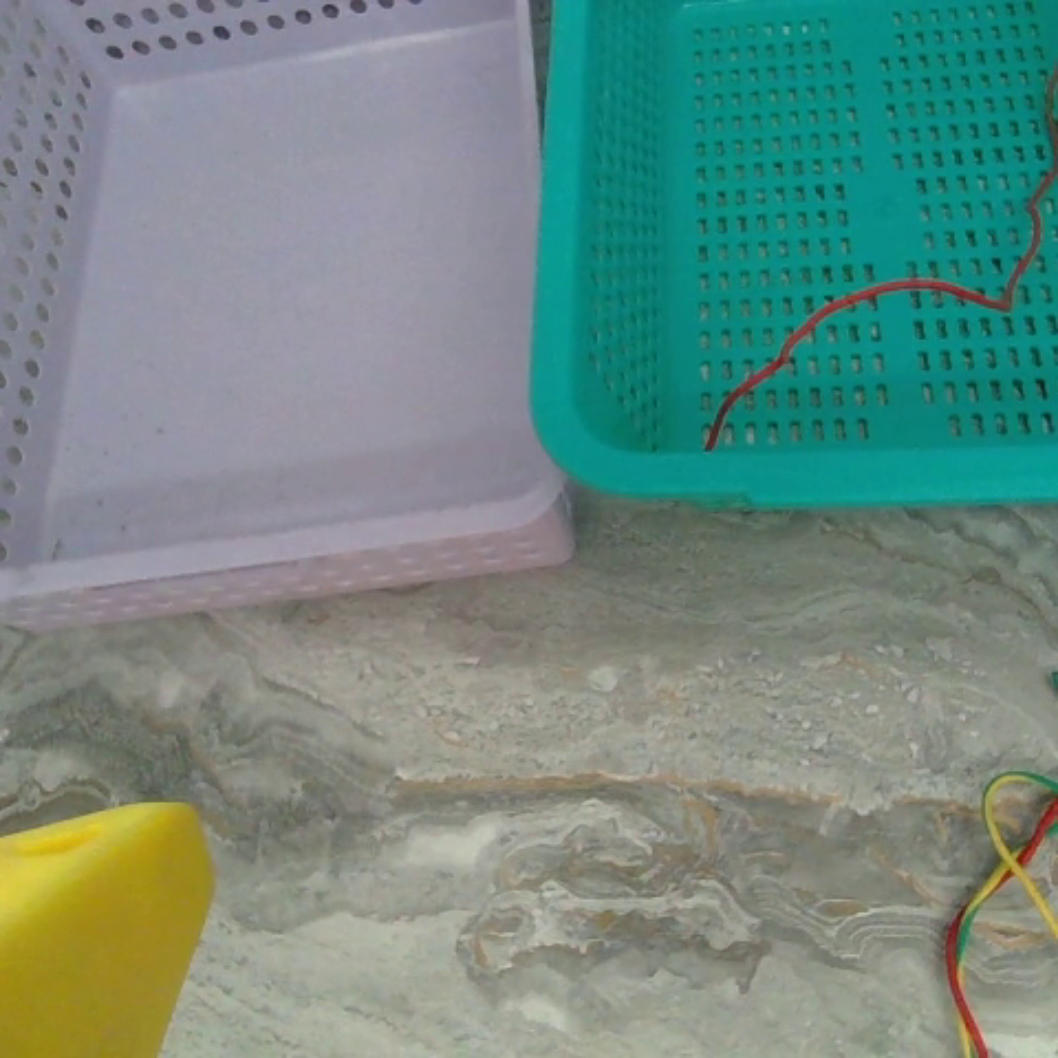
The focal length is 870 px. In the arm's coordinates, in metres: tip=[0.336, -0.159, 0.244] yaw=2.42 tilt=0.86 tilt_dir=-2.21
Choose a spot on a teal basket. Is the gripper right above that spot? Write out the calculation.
Teal basket: at (757, 159)
Where the gripper would land: (697, 890)
Offset right in the picture ≈ 0.038 m
Offset up in the picture ≈ 0.317 m
Picture right, in the arm's axes = (cos(yaw), sin(yaw)) = (cos(2.42), sin(2.42)) = (-0.751, 0.661)
Picture up, in the arm's axes = (-sin(yaw), cos(yaw)) = (-0.661, -0.751)
Move = offset right × picture right + offset up × picture up = 0.038 × (-0.751, 0.661) + 0.317 × (-0.661, -0.751) = (-0.238, -0.213) m
Goal = tip + move = (0.336, -0.159) + (-0.238, -0.213) = (0.098, -0.372) m
Length of the move = √((-0.238)² + (-0.213)²) = 0.319 m
Lined up (within 0.02 m)? 0.319 ≥ 0.02, so no
